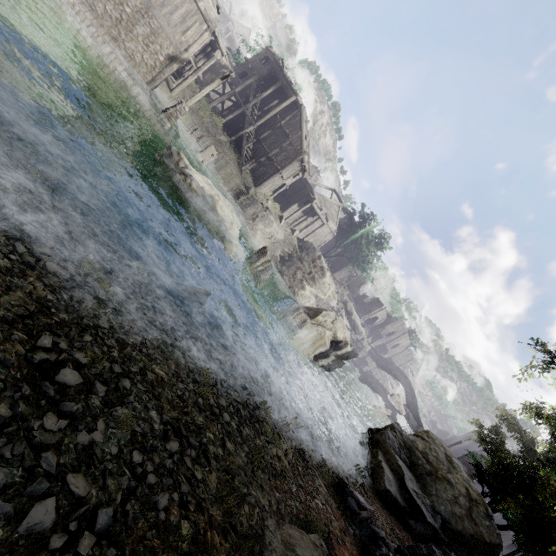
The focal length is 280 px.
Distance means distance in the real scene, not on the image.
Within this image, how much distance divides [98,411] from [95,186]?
712 centimetres

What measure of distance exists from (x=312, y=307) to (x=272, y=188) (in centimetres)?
1995

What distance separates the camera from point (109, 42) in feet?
49.8

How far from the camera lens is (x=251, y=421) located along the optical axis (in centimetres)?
629

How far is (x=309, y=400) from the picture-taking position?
43.2ft

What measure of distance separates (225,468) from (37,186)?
6.47m

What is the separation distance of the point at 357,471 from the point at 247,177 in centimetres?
2837

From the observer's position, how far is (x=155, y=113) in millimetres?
16641

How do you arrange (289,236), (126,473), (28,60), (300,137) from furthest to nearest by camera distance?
(289,236) → (300,137) → (28,60) → (126,473)

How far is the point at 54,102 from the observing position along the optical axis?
352 inches

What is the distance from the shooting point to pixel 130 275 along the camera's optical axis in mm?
6320

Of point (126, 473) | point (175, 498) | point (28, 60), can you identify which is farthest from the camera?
point (28, 60)

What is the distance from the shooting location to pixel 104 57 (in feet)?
47.1

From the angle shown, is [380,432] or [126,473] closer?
[126,473]

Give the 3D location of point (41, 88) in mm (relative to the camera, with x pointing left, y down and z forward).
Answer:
(7458, -5980, 8758)

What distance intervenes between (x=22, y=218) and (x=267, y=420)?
20.6 feet

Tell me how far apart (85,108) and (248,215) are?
16.9 metres

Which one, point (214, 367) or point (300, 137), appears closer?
point (214, 367)

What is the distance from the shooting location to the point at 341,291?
4788cm

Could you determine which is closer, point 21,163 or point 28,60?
point 21,163

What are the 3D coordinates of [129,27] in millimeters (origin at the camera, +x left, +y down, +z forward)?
(8537, -14362, 15930)

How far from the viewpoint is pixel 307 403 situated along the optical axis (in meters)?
12.5

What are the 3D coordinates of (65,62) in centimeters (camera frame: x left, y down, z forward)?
(874, -885, 1144)
